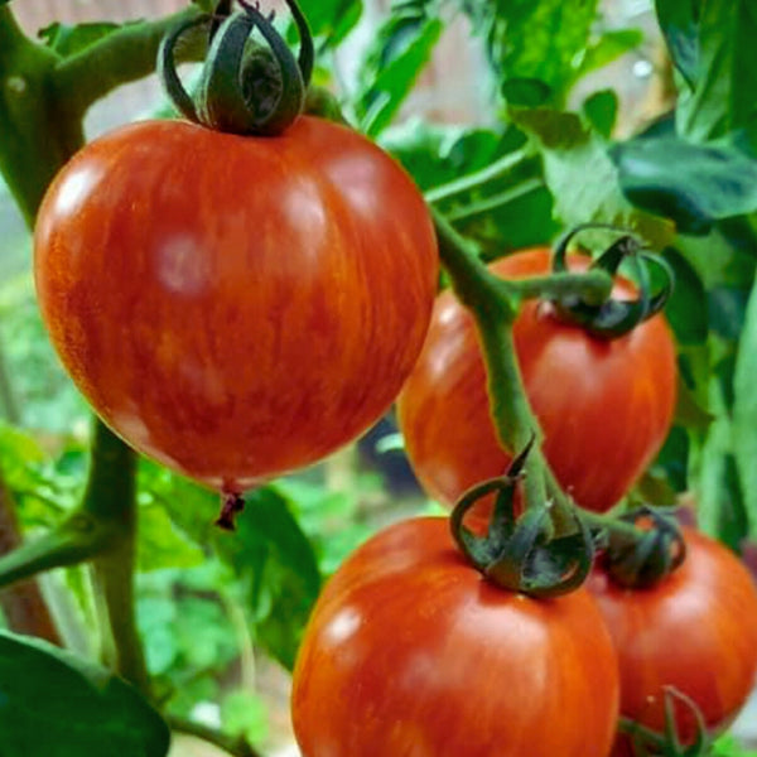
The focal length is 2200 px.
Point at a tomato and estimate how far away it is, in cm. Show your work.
Pixel: (235, 292)
Endpoints: (38, 273), (428, 311)
Span in the image = √((428 - 38)² + (311 - 273)²) = 392 px
Physical span ≈ 5.8 cm
Depth = focal length · physical span / span in the image = 2200 · 5.8 / 392 = 32.6 cm
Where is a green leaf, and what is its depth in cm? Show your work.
Pixel: (251, 554)
Endpoints: (150, 463), (307, 617)
Span in the image = √((307 - 150)² + (617 - 463)²) = 220 px
Physical span ≈ 5.1 cm
Depth = focal length · physical span / span in the image = 2200 · 5.1 / 220 = 51.0 cm
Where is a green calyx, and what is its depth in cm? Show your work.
Pixel: (522, 541)
Endpoints: (462, 496), (579, 584)
Span in the image = √((579 - 462)² + (584 - 496)²) = 146 px
Physical span ≈ 2.4 cm
Depth = focal length · physical span / span in the image = 2200 · 2.4 / 146 = 36.2 cm
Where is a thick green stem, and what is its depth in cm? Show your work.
Pixel: (501, 360)
Endpoints: (438, 213), (559, 529)
Span in the image = √((559 - 438)² + (529 - 213)²) = 338 px
Physical span ≈ 5.9 cm
Depth = focal length · physical span / span in the image = 2200 · 5.9 / 338 = 38.4 cm
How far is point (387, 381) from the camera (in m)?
0.34
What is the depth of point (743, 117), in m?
0.43
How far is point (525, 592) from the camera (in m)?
0.36
